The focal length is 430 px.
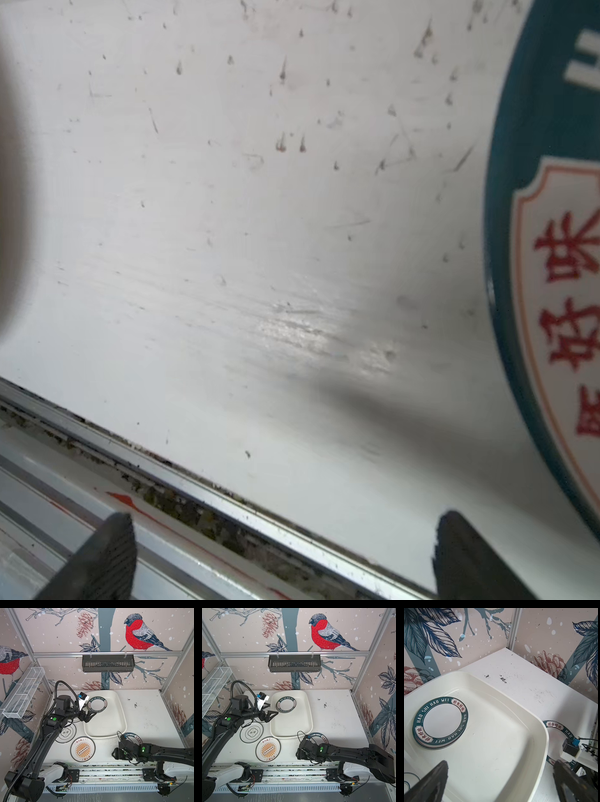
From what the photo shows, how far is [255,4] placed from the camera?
0.113 meters

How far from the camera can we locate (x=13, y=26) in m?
0.156

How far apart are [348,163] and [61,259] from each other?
0.127 metres

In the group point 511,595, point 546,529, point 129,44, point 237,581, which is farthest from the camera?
point 237,581

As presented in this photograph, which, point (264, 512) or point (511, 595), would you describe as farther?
point (264, 512)

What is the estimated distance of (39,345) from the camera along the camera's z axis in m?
0.192

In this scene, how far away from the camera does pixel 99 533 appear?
84mm

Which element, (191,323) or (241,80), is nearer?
(241,80)

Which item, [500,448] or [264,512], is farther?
[264,512]

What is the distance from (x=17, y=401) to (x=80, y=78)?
155 millimetres

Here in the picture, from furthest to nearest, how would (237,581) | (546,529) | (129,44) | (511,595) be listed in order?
(237,581)
(129,44)
(546,529)
(511,595)

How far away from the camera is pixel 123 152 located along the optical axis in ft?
0.476

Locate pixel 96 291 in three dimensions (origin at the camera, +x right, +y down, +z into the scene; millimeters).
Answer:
(-80, -3, 167)

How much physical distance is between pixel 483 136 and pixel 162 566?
191mm

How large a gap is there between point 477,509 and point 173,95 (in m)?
0.141

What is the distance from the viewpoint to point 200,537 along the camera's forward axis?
0.174 meters

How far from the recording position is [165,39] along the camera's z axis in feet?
0.420

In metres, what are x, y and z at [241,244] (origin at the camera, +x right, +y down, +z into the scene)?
(-0.018, -0.016, 0.132)

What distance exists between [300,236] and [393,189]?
2.9 cm

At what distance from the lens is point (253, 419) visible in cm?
14.4

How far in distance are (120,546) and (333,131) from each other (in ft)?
0.332

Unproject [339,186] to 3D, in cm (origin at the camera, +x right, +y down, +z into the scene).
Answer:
(1.0, -2.8, 11.4)

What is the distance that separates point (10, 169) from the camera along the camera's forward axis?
0.175 metres
